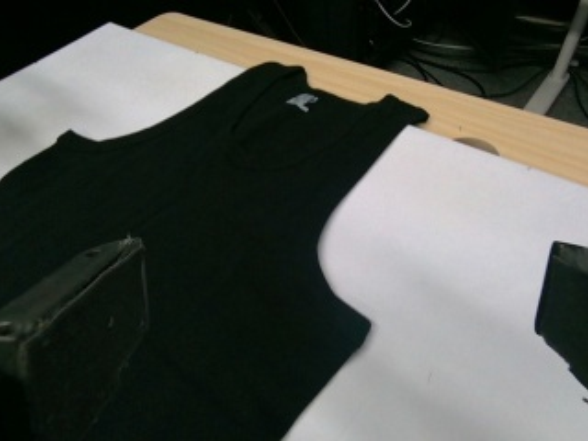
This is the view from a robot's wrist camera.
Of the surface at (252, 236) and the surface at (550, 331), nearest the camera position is the surface at (550, 331).
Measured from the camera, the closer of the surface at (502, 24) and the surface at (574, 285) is the surface at (574, 285).
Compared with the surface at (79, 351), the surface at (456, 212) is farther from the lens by 0.219 m.
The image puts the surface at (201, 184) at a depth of 0.337 m.
